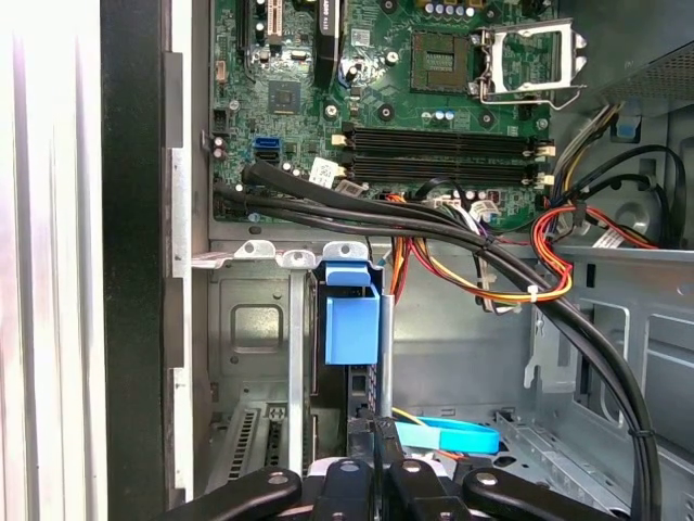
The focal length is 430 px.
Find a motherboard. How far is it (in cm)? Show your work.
Pixel: (350, 94)
Endpoints: (211, 104), (549, 115)
Apparent span = sqrt((549 - 211)**2 + (115 - 104)**2) = 338 px
Actual span ~ 24.4 cm
Distance = focal length * actual span / apparent span = 430 * 24.4 / 338 = 31.0 cm
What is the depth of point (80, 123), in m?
0.298
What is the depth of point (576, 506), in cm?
9.3
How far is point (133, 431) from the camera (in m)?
0.143
